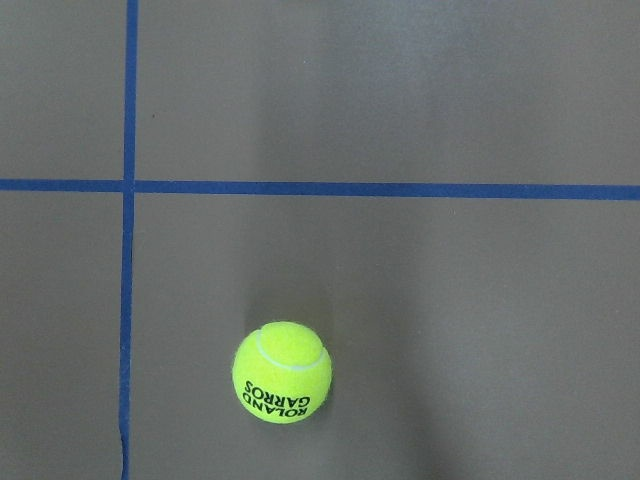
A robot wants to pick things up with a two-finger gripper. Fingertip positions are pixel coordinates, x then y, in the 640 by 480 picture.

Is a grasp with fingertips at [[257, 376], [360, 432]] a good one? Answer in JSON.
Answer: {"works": false, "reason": "finger_hits_object"}

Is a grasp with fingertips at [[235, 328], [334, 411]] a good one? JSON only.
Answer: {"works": true}

